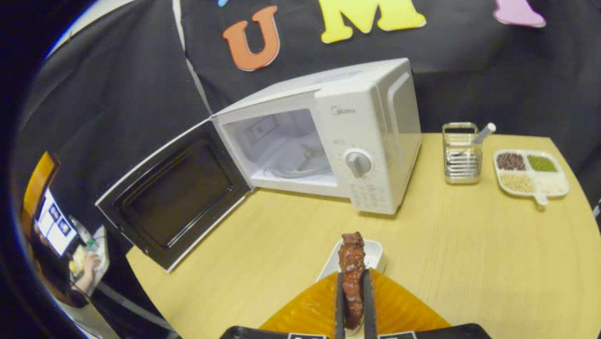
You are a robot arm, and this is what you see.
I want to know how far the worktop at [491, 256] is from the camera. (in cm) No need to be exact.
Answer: Somewhere near 21 centimetres.
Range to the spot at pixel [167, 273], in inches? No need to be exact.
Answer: The spot at pixel [167, 273] sits about 18 inches away.
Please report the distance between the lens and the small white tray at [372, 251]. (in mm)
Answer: Somewhere near 280 millimetres.
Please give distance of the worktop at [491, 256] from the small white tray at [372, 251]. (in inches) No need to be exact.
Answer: ~7 inches
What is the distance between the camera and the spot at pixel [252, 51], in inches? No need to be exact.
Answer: Roughly 31 inches.
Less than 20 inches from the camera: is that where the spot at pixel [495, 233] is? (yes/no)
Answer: Yes.
